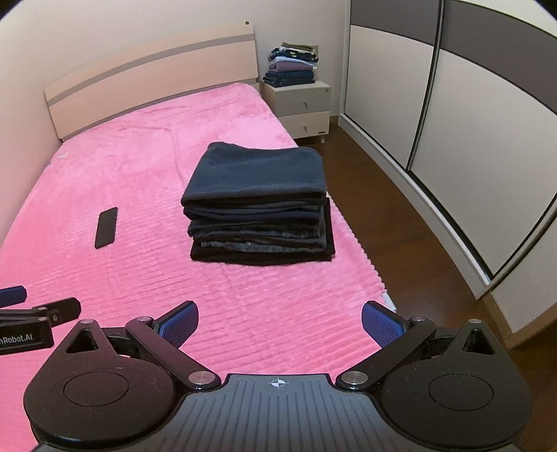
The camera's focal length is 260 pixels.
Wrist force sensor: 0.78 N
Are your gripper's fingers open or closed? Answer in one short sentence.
My gripper's fingers are open.
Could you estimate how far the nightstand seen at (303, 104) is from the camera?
Roughly 64.4 inches.
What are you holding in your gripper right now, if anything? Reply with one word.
Nothing
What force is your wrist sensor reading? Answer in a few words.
0.78 N at the wrist
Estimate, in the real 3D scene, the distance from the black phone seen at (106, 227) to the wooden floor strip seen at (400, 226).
Roughly 56.7 inches.
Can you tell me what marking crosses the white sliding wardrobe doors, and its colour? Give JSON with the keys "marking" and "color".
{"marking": "band", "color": "dark grey"}
